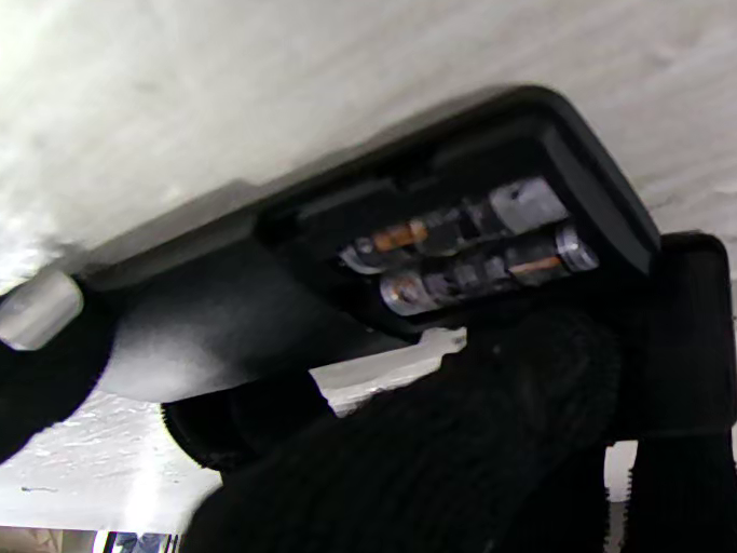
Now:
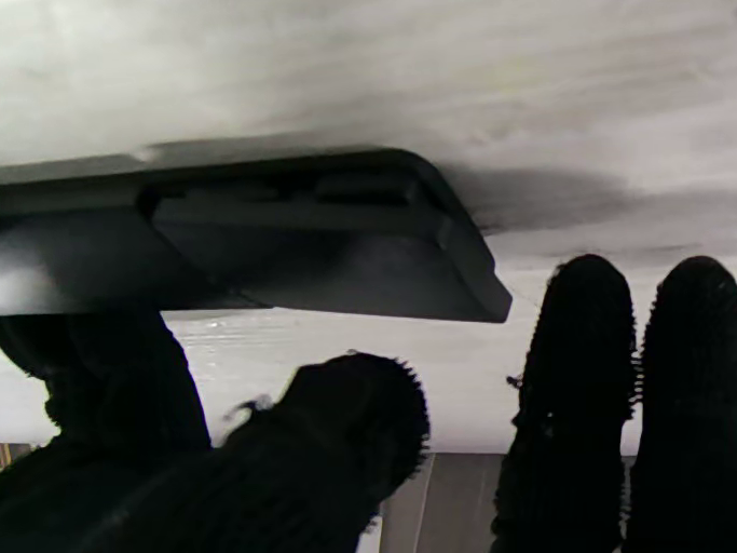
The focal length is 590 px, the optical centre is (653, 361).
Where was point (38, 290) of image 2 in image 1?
[191, 360]
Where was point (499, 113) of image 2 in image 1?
[691, 2]
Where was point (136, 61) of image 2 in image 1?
[247, 32]
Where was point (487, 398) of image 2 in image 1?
hidden
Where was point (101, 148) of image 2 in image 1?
[233, 179]
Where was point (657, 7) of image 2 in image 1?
out of view
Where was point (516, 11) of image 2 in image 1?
out of view
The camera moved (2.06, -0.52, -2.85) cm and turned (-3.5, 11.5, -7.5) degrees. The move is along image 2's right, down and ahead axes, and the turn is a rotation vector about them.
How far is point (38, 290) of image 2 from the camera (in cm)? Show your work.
In image 1: (191, 360)
Lens distortion: too large to triangulate
Depth ≈ 13.8 cm
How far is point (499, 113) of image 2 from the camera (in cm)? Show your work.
In image 1: (691, 2)
Lens distortion: small
With the camera's turn undone = (691, 2) rotated by (3.5, -11.5, 7.5) degrees = (623, -48)
Parallax in y = -48 − 113 = -161 px
Pixels from centre = -48 − 361 = -409 px
Depth = (focal length × move down − pixels from centre × move ahead) ÷ parallax = (590 × (-0.52) − (-409) × (-2.85)) ÷ (-161) = (-306.8 − 1165.65) ÷ (-161) = -1472.45 ÷ (-161) = 9.1 cm
